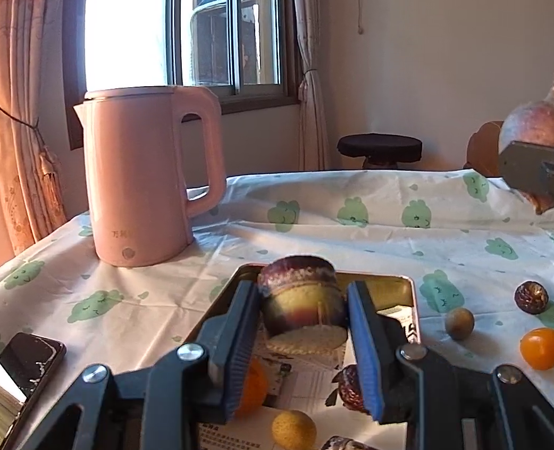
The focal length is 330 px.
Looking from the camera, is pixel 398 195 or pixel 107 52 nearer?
pixel 398 195

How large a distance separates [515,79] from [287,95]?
5.862 feet

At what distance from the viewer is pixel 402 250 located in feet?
1.234

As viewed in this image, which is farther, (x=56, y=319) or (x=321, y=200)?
(x=321, y=200)

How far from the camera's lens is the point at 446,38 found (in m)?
1.924

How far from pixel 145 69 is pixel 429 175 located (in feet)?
4.210

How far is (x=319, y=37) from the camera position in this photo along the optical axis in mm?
2154

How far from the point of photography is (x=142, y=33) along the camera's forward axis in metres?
1.164

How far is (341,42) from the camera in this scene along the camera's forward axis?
2.312 m

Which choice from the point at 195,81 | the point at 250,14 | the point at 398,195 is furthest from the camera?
the point at 250,14

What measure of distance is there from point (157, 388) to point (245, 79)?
6.726 feet

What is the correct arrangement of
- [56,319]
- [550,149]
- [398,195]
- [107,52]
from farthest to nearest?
1. [107,52]
2. [398,195]
3. [56,319]
4. [550,149]

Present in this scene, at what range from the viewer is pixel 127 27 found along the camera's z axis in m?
1.081

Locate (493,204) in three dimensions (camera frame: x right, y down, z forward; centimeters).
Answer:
(32.8, -2.8, 41.4)

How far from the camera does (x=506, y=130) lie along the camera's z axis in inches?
4.10

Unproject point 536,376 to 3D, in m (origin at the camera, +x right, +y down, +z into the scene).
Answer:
(0.195, 0.121, 0.170)

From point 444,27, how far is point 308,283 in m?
2.647

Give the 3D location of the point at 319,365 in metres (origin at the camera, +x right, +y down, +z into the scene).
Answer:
(0.030, 0.106, 0.228)

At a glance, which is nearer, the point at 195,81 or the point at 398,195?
the point at 398,195

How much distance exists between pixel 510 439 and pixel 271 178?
0.471m

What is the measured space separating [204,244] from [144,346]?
0.196 m

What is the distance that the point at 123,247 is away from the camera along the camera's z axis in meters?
0.367

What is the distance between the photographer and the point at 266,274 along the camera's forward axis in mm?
125
